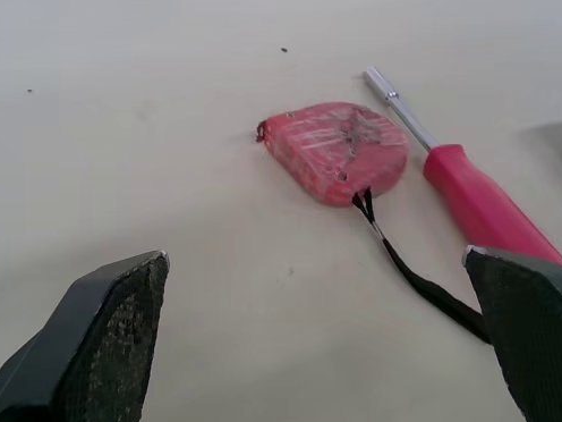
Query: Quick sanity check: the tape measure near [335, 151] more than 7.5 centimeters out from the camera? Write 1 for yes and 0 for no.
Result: 1
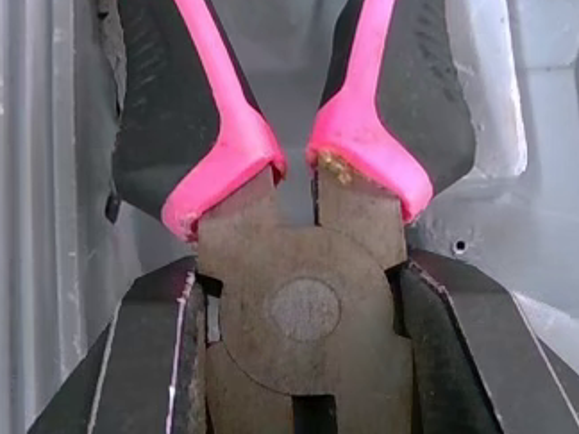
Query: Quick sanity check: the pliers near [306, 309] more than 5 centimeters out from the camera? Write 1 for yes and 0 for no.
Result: 1
